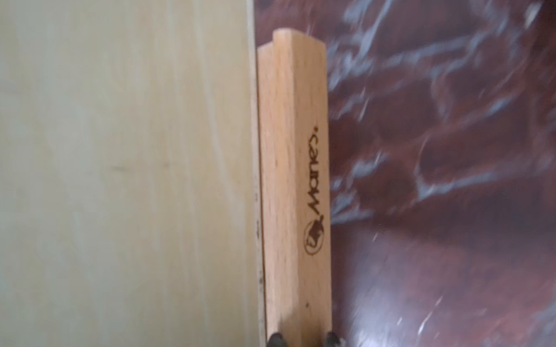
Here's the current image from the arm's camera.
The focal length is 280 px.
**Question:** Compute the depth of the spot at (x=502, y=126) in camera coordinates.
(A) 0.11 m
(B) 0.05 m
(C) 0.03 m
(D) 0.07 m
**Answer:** A

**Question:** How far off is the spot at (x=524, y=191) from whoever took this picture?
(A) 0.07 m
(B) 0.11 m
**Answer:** B

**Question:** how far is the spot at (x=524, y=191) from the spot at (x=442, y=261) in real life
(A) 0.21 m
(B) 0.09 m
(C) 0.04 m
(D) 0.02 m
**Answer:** C

